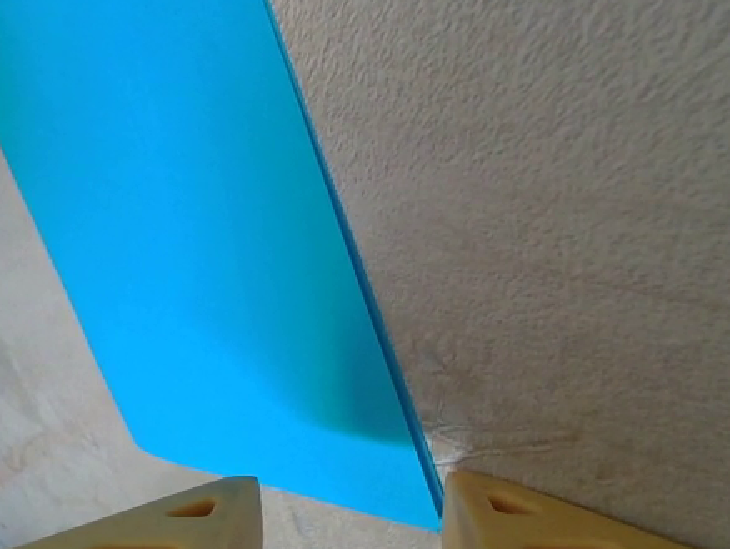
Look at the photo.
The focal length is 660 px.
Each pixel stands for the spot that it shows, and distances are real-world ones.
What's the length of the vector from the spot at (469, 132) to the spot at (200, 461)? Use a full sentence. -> From the spot at (469, 132) to the spot at (200, 461) it is 11.3 centimetres.
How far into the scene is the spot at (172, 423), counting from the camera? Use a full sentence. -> In camera coordinates, the spot at (172, 423) has a depth of 15.1 centimetres.
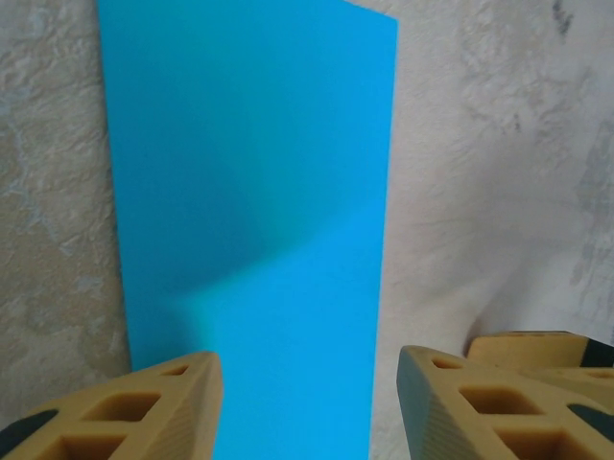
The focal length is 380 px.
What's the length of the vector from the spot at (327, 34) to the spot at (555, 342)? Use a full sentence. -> From the spot at (327, 34) to the spot at (555, 342) it is 20.6 centimetres.
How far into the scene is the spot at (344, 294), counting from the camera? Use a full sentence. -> In camera coordinates, the spot at (344, 294) has a depth of 14.1 centimetres.
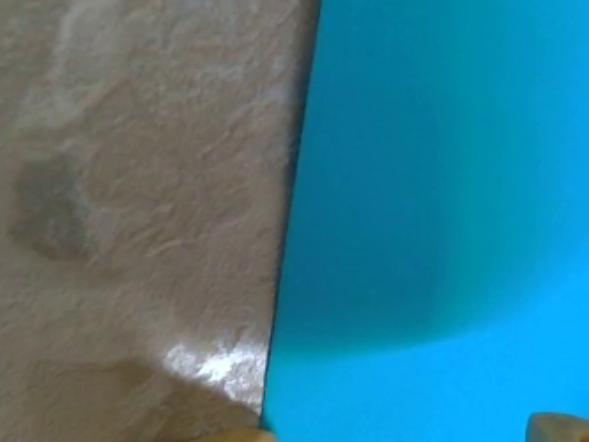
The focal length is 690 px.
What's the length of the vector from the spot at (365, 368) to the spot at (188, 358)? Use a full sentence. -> From the spot at (365, 368) to the spot at (188, 358) it is 2.8 centimetres.
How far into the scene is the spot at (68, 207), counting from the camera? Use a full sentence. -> In camera coordinates, the spot at (68, 207) has a depth of 6.8 centimetres.
